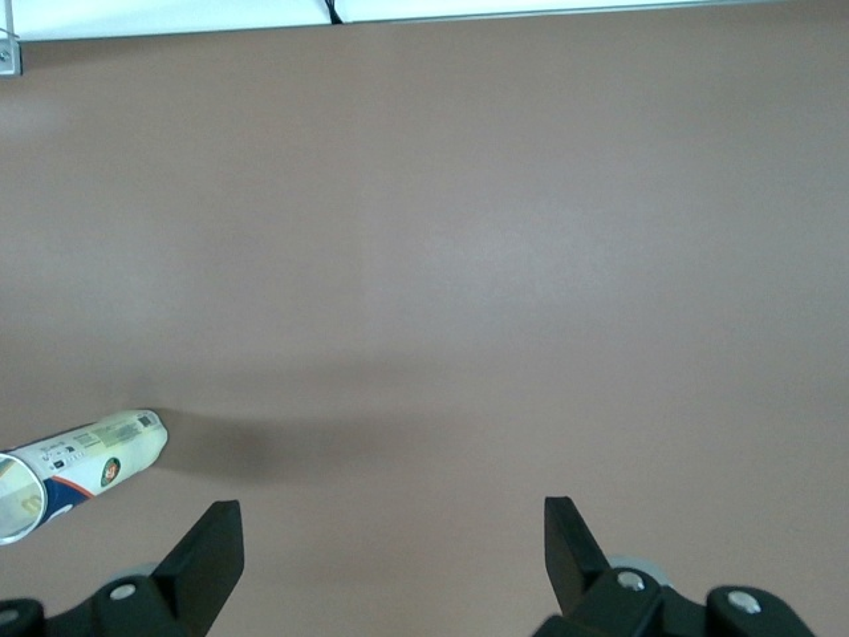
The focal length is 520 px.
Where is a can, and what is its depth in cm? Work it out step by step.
Position in the image: (94, 450)
Edge pixels: (55, 436), (90, 498)
Span in the image = √((90 − 55)² + (498 − 436)²) = 71 px
Actual span ≈ 6.7 cm
Depth = focal length × actual span / span in the image = 520 × 6.7 / 71 = 49.1 cm
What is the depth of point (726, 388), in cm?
60.8
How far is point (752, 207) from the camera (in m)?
0.60
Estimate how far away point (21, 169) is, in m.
0.62
